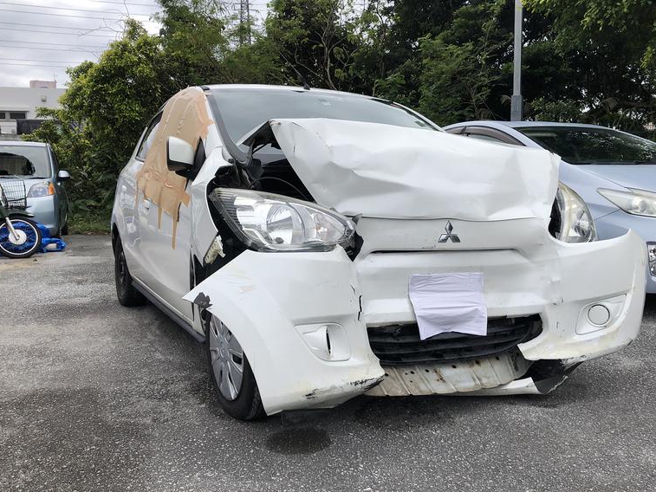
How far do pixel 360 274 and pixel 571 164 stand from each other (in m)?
3.05

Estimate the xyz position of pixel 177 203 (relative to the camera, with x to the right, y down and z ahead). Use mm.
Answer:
(-759, -216, 3113)

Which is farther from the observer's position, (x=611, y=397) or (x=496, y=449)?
(x=611, y=397)

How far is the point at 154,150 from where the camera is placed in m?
3.97

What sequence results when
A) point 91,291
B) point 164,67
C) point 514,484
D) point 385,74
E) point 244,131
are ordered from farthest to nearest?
point 385,74, point 164,67, point 91,291, point 244,131, point 514,484

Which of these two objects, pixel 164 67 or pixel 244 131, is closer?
pixel 244 131

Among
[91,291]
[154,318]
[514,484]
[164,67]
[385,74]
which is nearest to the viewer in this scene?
[514,484]

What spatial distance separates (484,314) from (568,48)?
8.03 meters

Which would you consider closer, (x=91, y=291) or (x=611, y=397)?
(x=611, y=397)

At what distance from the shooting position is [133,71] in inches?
439

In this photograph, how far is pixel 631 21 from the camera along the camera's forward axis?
24.5 ft

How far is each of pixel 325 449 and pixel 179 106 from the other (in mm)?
2306

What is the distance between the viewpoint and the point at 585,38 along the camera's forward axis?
27.4 ft

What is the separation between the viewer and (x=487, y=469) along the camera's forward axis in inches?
87.3

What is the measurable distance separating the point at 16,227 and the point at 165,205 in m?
5.37

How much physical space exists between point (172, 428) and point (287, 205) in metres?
1.09

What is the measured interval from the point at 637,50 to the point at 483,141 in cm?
813

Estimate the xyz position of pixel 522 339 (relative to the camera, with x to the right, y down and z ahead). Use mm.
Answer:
(831, 401, 2600)

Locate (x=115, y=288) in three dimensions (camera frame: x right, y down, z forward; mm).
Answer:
(-1963, 397, 5728)

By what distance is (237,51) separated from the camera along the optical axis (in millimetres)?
12999

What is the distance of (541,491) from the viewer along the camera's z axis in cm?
207

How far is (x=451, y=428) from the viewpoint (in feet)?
8.38

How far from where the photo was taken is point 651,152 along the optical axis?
203 inches
